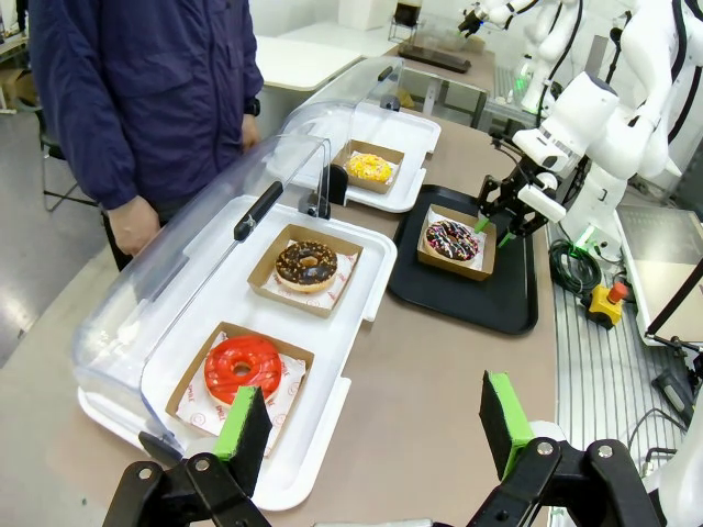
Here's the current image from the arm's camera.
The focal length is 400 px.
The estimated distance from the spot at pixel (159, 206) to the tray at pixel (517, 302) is 66.0 centimetres.
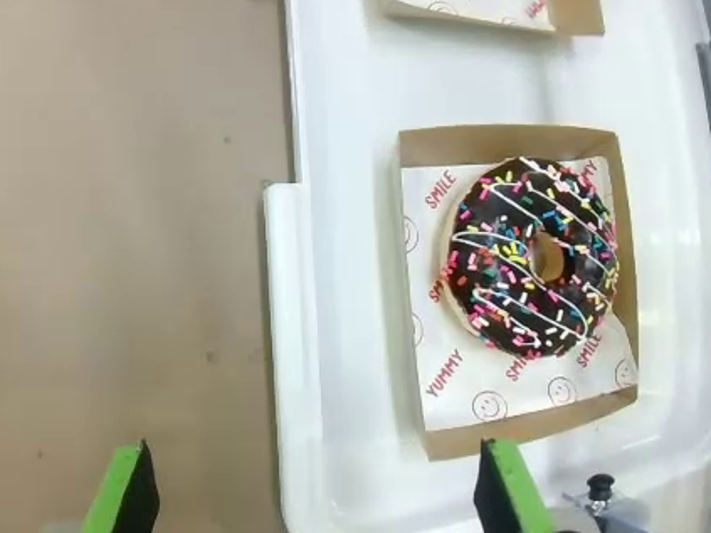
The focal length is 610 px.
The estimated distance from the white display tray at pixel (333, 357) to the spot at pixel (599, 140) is 15.5 centimetres.
